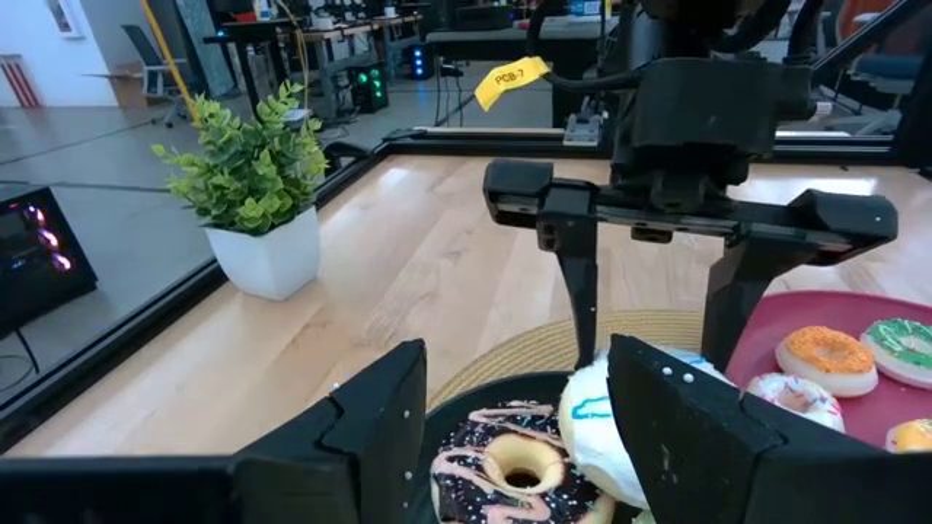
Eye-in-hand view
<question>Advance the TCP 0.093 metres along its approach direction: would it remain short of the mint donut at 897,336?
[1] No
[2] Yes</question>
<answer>2</answer>
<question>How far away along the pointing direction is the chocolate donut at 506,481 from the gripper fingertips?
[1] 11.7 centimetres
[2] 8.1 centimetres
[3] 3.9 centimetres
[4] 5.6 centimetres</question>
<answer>2</answer>
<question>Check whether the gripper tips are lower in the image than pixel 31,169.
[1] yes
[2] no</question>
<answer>1</answer>
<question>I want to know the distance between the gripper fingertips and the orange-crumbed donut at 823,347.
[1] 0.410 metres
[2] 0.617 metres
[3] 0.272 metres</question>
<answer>3</answer>
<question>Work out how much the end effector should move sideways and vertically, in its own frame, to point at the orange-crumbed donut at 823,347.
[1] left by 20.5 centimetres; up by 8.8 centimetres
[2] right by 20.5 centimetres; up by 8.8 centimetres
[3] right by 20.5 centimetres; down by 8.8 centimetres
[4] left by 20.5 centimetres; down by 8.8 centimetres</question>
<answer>3</answer>
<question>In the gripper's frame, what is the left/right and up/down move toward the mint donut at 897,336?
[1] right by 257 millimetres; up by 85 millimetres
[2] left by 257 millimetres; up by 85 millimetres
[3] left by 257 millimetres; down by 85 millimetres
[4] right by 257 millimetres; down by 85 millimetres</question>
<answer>4</answer>
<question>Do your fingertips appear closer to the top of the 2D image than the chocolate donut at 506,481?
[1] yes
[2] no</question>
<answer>1</answer>
